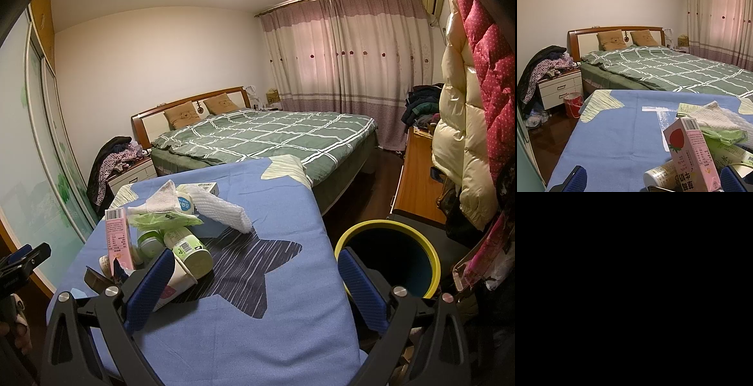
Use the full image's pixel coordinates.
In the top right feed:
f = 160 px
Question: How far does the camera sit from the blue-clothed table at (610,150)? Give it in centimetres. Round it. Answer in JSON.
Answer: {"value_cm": 36}

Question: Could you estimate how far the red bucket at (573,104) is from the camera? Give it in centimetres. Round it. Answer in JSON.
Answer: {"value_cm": 190}

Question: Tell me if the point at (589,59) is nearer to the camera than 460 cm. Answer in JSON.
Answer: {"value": true}

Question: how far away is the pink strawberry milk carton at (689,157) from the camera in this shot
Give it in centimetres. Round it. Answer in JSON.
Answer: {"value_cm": 22}

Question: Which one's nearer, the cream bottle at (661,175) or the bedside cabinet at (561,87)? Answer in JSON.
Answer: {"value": "cream bottle"}

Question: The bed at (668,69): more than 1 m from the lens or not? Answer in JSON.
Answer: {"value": true}

